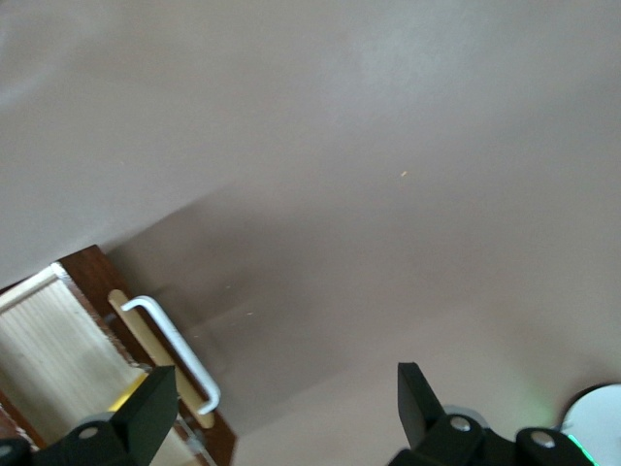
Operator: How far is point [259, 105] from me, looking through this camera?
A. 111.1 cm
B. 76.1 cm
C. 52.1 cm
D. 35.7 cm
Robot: C. 52.1 cm
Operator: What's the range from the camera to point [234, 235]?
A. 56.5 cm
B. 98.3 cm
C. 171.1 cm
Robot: A. 56.5 cm
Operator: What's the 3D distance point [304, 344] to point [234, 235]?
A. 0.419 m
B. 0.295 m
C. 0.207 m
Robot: C. 0.207 m
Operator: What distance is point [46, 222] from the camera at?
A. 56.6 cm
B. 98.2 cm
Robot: A. 56.6 cm
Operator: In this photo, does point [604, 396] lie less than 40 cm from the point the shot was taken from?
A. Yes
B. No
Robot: B. No
